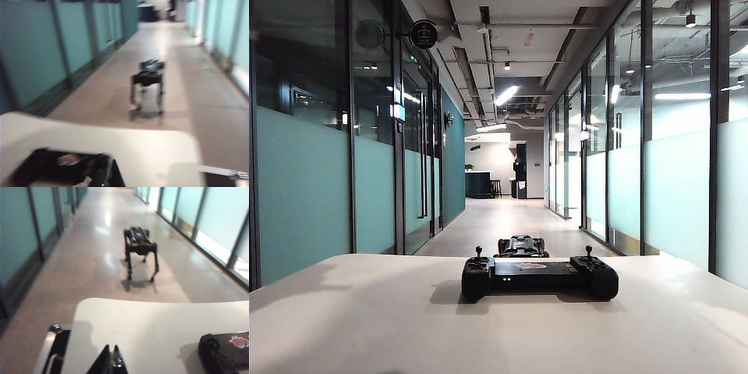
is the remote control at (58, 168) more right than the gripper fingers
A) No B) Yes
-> A
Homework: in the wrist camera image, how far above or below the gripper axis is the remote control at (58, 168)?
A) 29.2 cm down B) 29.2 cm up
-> A
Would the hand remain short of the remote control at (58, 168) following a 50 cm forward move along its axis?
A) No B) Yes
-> A
